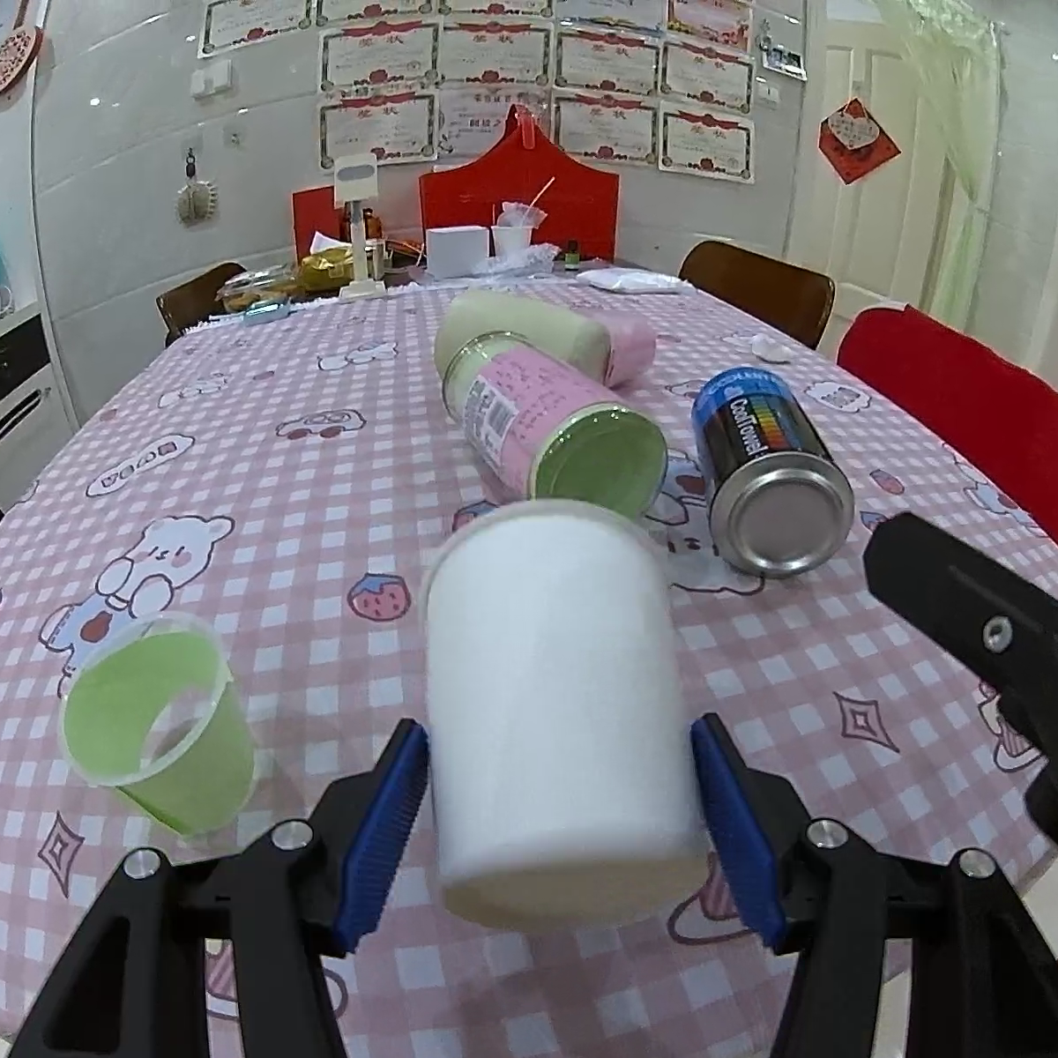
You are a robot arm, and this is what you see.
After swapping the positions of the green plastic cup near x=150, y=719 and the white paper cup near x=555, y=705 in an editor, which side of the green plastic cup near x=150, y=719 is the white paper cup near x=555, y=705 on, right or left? Left
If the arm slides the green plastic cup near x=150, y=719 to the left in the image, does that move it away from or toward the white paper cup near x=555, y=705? Away from
